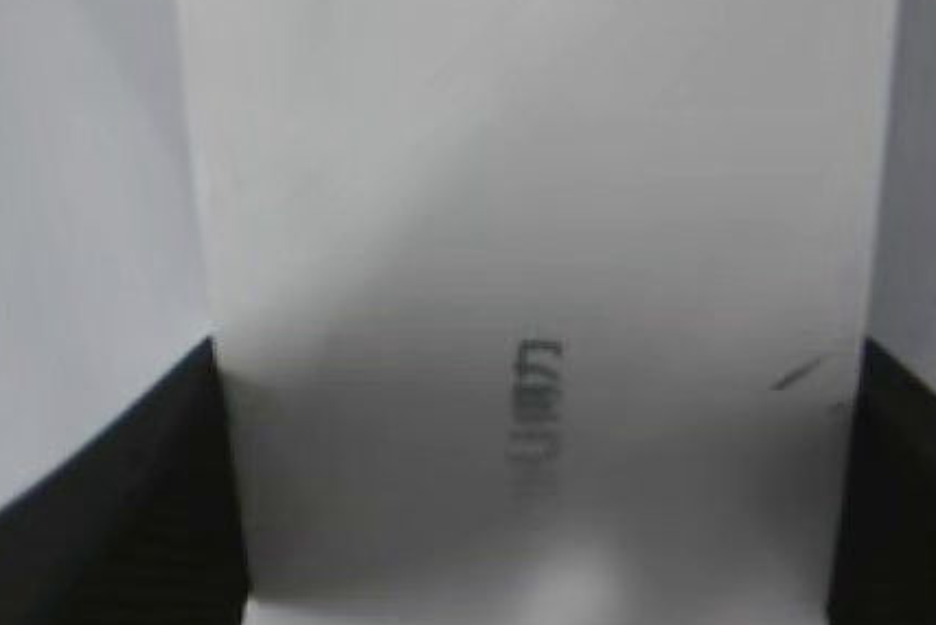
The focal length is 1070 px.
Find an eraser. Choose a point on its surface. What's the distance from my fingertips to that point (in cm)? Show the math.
Where the fingertips would meet: at (533, 400), depth ~ 12.1 cm
Eraser: at (540, 128), depth ~ 9.2 cm
Forward = object depth - fingertip depth = 9.2 - 12.1 = -2.9 cm
Right of the fingertips ~ 0.1 cm
Down from the fingertips ~ -2.9 cm
Distance = sqrt(forward**2 + right**2 + down**2) = sqrt((-2.9)**2 + 0.1**2 + (-2.9)**2) = 4.1 cm
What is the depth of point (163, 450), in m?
0.091
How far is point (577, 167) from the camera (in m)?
0.093
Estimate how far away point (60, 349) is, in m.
0.147
